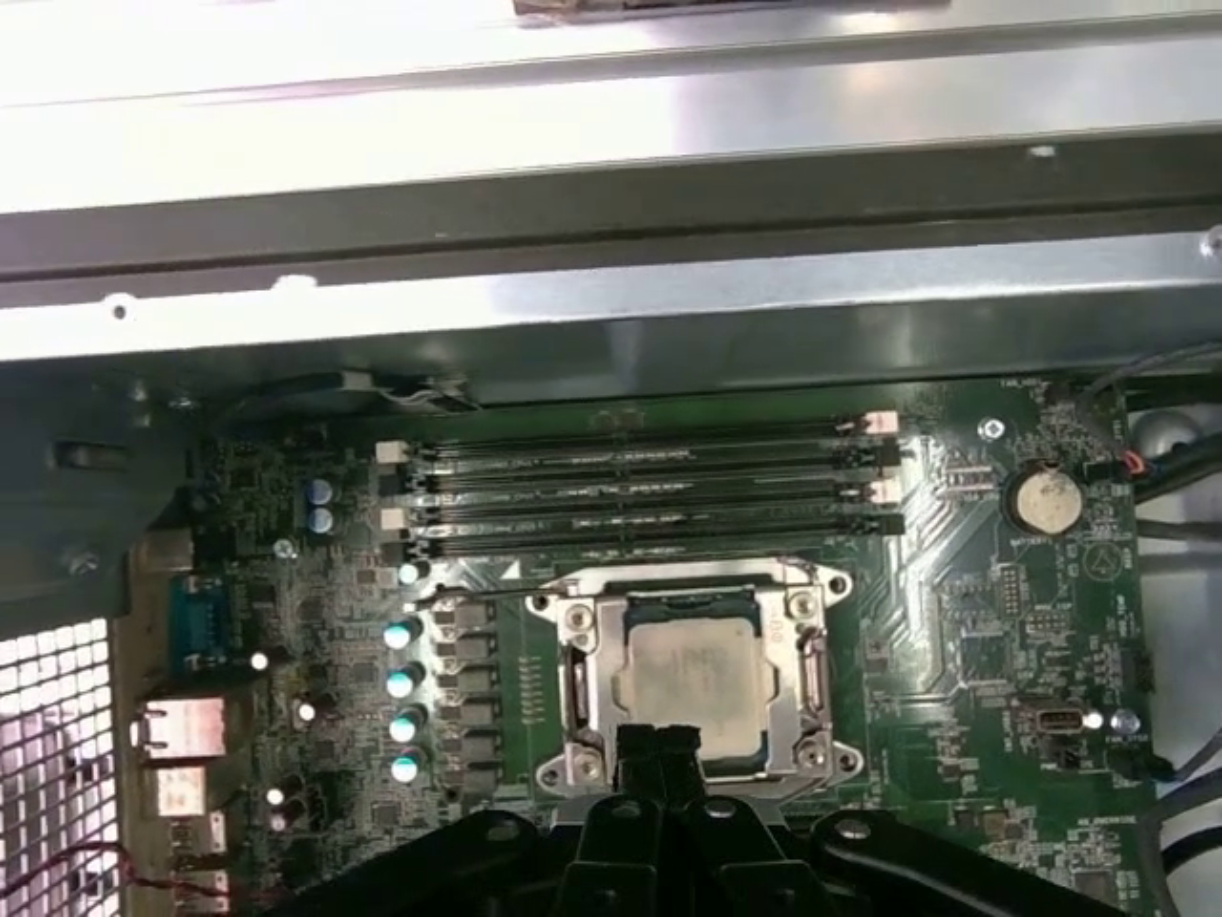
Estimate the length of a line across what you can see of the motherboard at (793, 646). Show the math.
Real size ≈ 30.4 cm
Edge pixels: (172, 646), (1142, 646)
Size in the image = 1142 − 172 = 970 px
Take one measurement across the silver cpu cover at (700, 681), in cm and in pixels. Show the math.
Real size ≈ 8.2 cm
Edge pixels: (563, 689), (828, 675)
Size in the image = √((828 − 563)² + (689 − 675)²) = 265 px
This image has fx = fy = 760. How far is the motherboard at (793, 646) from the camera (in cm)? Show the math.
Distance from the camera = focal length × real size / size in the image = 760 × 30.4 / 970 = 23.8 cm
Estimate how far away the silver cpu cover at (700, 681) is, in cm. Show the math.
Distance from the camera = focal length × real size / size in the image = 760 × 8.2 / 265 = 23.5 cm
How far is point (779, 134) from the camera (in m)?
0.271
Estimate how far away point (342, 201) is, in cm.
9.4
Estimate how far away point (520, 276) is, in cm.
9.4
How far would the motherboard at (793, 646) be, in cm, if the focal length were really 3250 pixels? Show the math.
Distance from the camera = focal length × real size / size in the image = 3250 × 30.4 / 970 = 101.9 cm
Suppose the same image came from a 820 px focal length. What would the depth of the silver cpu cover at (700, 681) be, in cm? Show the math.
Distance from the camera = focal length × real size / size in the image = 820 × 8.2 / 265 = 25.4 cm
